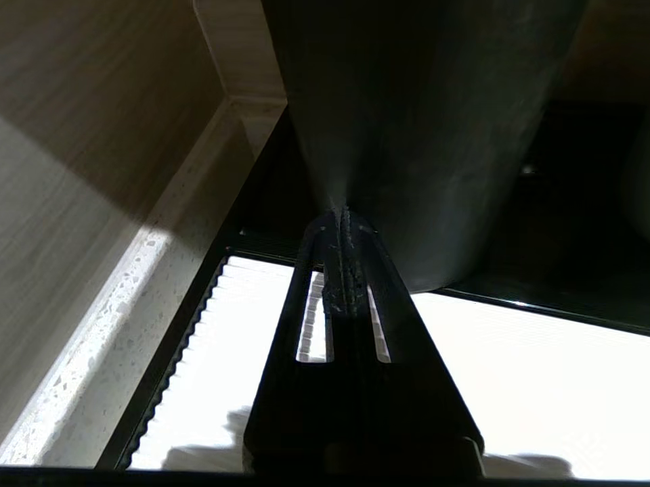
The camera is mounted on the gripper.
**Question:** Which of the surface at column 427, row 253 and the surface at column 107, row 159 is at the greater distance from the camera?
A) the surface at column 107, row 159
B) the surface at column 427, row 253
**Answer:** A)

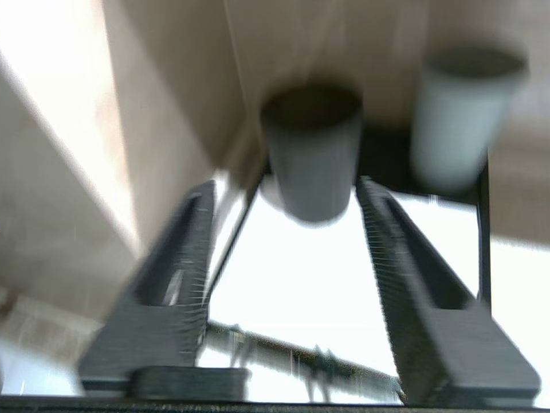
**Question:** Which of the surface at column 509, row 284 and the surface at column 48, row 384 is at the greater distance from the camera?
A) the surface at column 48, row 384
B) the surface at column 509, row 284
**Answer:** A)

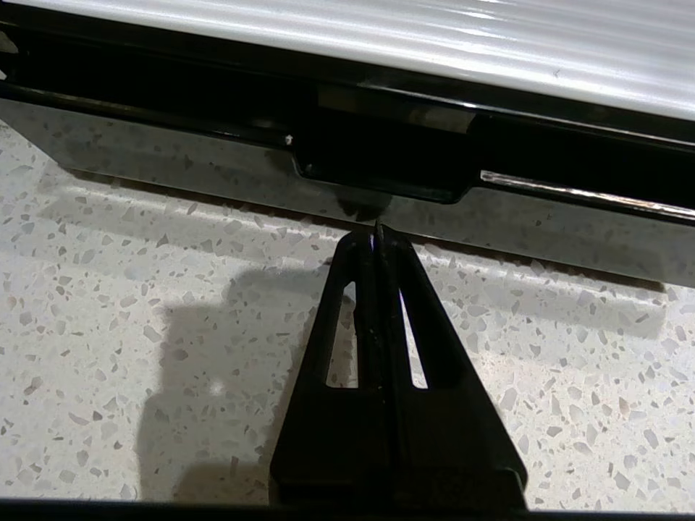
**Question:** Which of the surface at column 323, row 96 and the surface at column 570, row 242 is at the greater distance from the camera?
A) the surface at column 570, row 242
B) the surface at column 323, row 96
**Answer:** A)

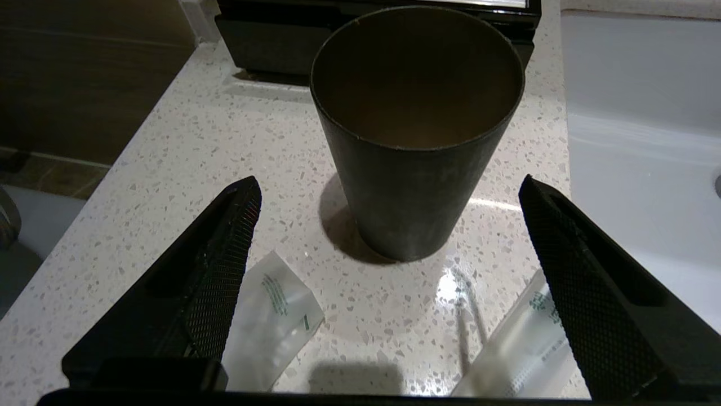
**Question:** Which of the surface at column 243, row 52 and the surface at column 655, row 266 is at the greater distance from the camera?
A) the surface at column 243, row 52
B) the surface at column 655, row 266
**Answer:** B)

